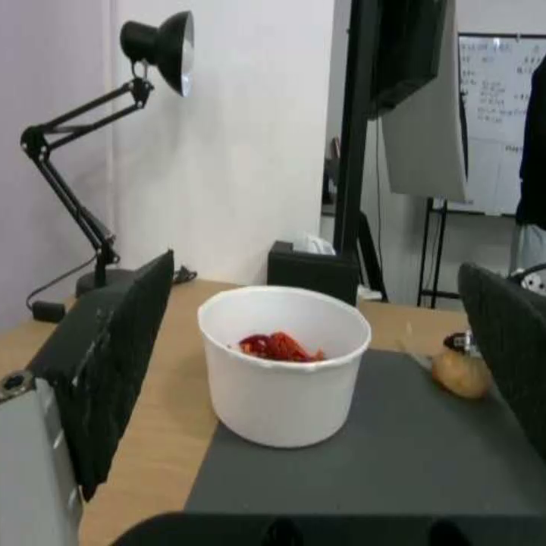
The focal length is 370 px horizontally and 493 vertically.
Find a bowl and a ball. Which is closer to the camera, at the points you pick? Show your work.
Bowl: at (283, 386), depth ≈ 40.1 cm
Ball: at (462, 373), depth ≈ 53.5 cm
Compare the depths: 40.1 < 53.5
Closer: bowl
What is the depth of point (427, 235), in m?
2.83
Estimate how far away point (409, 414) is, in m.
0.51
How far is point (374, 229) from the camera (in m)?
2.95
